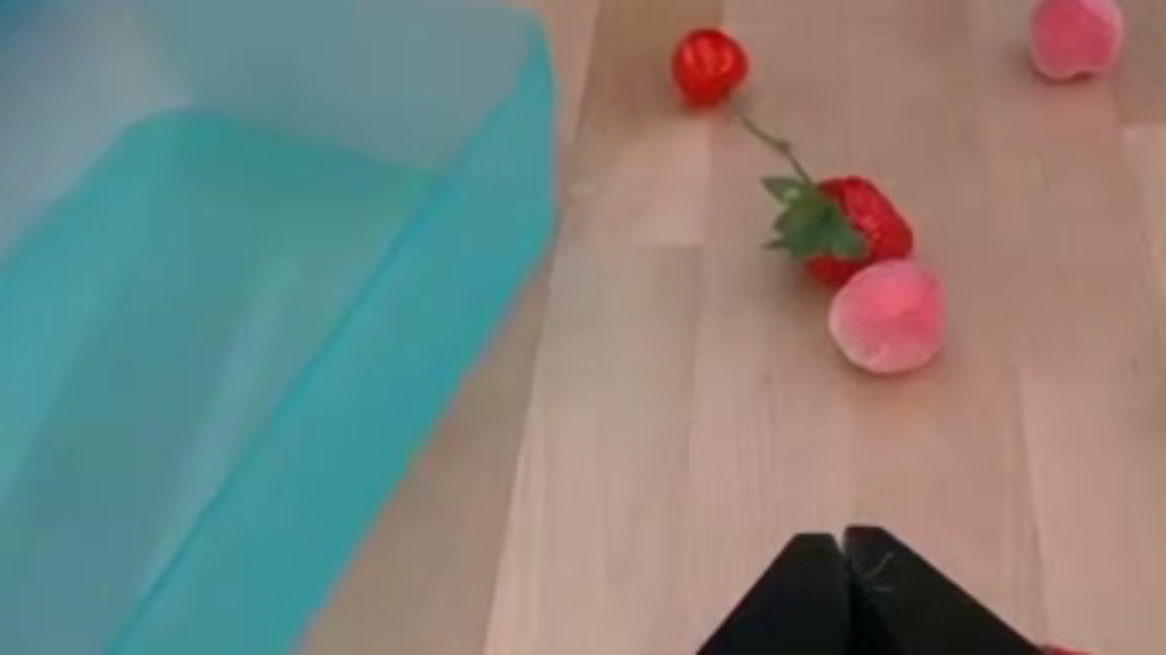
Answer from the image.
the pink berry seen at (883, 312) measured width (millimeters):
31
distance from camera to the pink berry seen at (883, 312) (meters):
0.305
